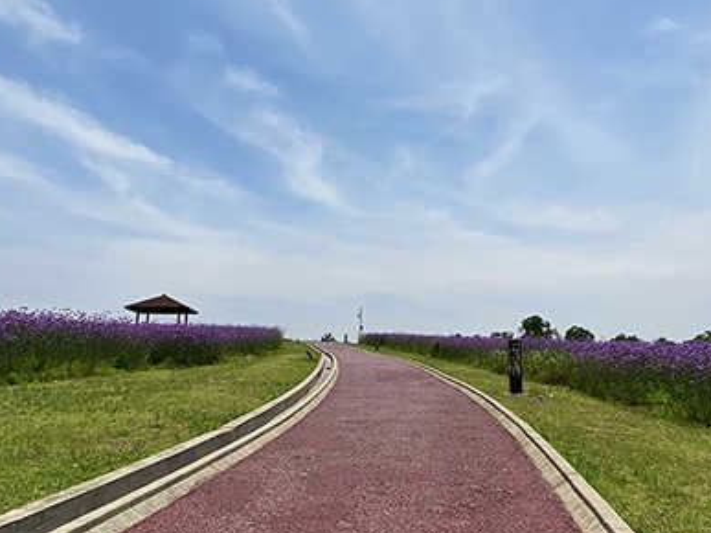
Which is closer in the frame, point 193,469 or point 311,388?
point 193,469

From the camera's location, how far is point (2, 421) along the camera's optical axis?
8.60 m

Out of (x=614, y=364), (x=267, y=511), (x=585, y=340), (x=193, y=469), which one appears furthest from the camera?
(x=585, y=340)

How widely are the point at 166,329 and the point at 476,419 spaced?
1510 centimetres

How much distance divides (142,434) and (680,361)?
34.8ft

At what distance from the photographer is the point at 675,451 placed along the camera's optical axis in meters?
7.95

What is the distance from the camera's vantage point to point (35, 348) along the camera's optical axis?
1516 centimetres

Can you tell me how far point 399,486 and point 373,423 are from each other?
150 inches

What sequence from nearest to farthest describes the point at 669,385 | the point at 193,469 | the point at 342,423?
the point at 193,469 < the point at 342,423 < the point at 669,385

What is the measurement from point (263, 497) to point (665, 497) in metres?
3.67

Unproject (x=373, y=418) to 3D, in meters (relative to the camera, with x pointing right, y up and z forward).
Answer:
(0.32, -2.51, 10.59)

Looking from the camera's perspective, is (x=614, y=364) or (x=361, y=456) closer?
(x=361, y=456)

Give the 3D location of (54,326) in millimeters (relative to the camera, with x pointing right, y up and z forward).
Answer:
(-7215, -1471, 16318)

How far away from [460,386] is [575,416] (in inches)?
196

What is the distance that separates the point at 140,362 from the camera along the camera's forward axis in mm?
19482

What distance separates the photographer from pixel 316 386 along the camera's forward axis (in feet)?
50.3

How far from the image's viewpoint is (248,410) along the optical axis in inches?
397

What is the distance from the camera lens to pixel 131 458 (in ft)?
21.4

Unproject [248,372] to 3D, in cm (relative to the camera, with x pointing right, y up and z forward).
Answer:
(-299, -304, 1868)

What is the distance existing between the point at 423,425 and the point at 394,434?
938mm

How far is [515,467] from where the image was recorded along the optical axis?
275 inches

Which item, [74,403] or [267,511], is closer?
[267,511]

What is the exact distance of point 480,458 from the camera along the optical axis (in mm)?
7458
